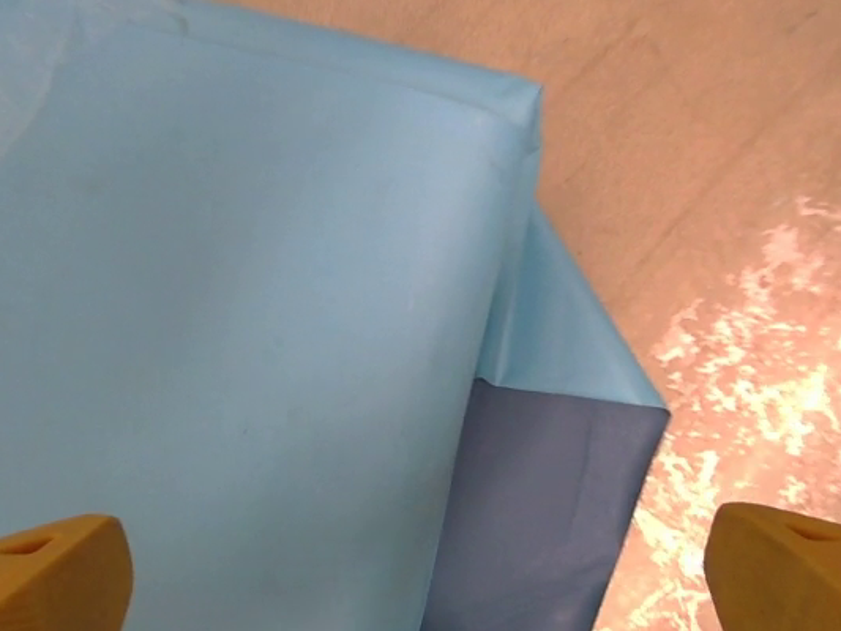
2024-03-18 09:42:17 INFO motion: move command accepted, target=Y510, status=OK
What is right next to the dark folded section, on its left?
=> The large light blue sheet
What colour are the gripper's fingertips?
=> Yellow-orange
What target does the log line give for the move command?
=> Y510
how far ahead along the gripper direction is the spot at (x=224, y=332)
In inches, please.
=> 1.1 inches
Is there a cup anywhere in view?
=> No, there is no cup in view.
